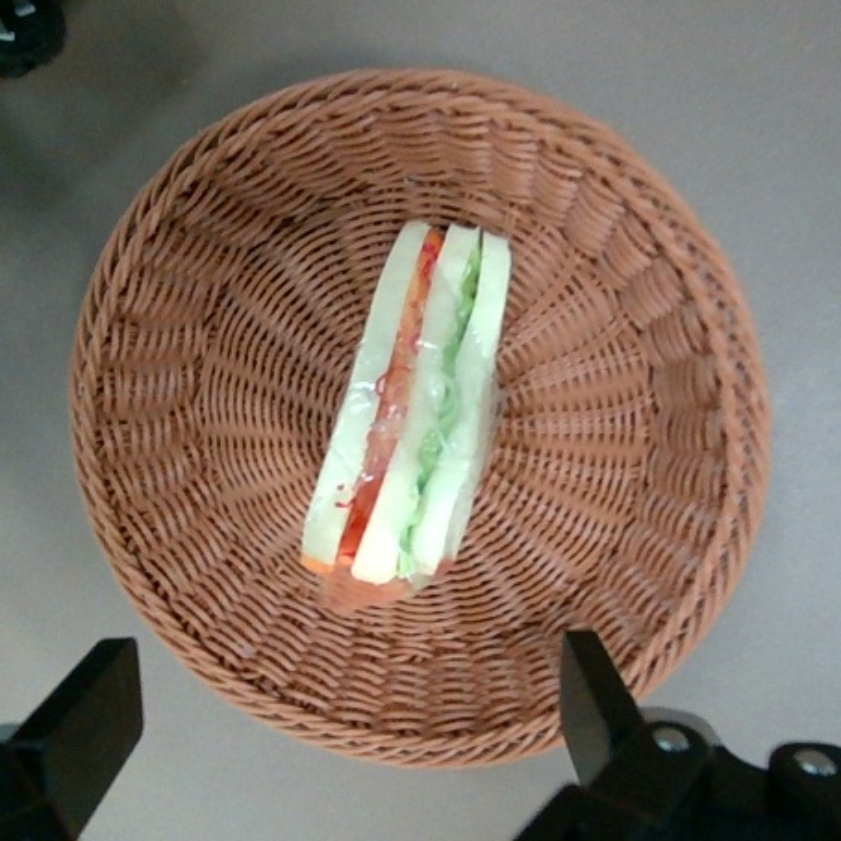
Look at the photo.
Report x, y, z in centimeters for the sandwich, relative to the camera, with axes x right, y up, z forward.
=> -1.4, -0.1, 25.0
